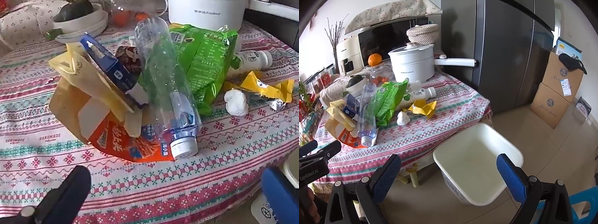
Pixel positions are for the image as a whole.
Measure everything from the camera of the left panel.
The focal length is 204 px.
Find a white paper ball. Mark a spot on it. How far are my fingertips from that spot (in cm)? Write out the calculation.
Where the fingertips would meet: at (175, 163), depth ≈ 13.1 cm
White paper ball: at (235, 102), depth ≈ 31.1 cm
Ahead = object depth - fingertip depth = 31.1 - 13.1 = 18.0 cm
Right of the fingertips ≈ 9.5 cm
Down from the fingertips ≈ -4.7 cm
Distance = √(ahead² + right² + down²) = √(18.0² + 9.5² + (-4.7)²) = 20.9 cm
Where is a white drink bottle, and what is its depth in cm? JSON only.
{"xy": [253, 59], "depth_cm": 36.9}
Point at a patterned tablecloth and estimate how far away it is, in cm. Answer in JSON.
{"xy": [29, 154], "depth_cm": 24.8}
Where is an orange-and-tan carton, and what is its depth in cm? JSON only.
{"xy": [105, 130], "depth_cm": 24.5}
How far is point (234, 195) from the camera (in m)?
0.252
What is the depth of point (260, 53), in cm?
38.0
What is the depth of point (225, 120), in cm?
31.8
